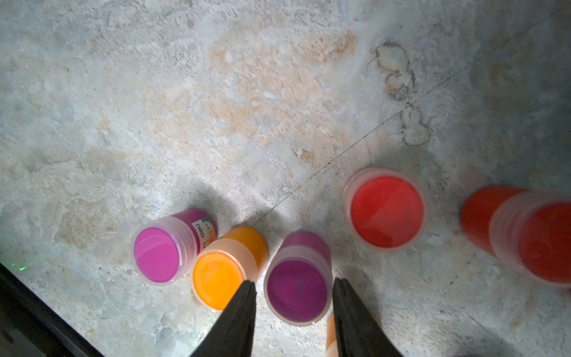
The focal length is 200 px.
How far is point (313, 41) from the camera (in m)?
0.117
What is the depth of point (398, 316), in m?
0.119
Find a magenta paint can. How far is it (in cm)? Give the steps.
Position in the image: (298, 283)
Edge pixels: (265, 278), (332, 278)
Size in the image = 332 - 265 = 67 px
Actual size ≈ 3.2 cm
Depth = focal length * actual size / size in the image = 200 * 3.2 / 67 = 9.6 cm
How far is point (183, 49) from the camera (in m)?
0.133
